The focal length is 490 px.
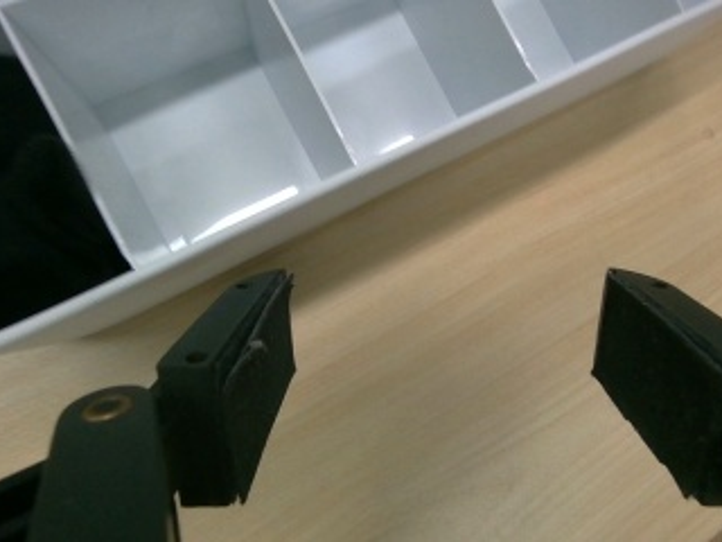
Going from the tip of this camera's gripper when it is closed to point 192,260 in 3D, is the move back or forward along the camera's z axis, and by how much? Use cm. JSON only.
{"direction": "back", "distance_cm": 1.9}

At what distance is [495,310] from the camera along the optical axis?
0.193 meters

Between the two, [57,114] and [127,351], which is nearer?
[57,114]

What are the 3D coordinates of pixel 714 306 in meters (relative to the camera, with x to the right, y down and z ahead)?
(0.159, 0.016, 0.208)

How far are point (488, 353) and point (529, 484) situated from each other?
5.4cm

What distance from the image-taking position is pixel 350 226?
0.616 feet

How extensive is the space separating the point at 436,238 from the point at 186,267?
4.49 inches

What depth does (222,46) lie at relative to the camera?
0.178 m

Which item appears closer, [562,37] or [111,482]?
[111,482]

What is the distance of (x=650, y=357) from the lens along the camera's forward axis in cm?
7.8

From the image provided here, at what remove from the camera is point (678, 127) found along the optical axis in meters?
0.215

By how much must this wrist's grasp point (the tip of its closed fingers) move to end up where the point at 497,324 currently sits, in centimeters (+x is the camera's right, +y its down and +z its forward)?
(3.6, 1.5, 8.1)

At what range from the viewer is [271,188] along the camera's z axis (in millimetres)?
182

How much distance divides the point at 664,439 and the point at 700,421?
0.010m

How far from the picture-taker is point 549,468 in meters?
0.189

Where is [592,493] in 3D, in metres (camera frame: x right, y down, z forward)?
(0.094, 0.090, 0.190)

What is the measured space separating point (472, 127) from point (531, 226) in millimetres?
89

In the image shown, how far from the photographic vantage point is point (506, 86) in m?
0.156

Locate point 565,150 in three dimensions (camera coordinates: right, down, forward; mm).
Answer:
(88, -52, 205)

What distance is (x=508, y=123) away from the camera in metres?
0.153

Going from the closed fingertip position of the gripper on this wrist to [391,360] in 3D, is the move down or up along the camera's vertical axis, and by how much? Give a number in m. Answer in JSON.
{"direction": "down", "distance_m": 0.027}

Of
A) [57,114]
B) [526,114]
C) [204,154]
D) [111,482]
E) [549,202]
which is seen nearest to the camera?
[111,482]

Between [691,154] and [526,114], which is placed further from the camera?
[691,154]

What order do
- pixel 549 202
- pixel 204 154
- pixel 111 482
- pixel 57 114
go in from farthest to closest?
1. pixel 549 202
2. pixel 204 154
3. pixel 57 114
4. pixel 111 482

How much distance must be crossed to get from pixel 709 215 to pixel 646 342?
17.8 centimetres

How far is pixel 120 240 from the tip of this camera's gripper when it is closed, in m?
0.078

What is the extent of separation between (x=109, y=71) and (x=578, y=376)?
204 millimetres
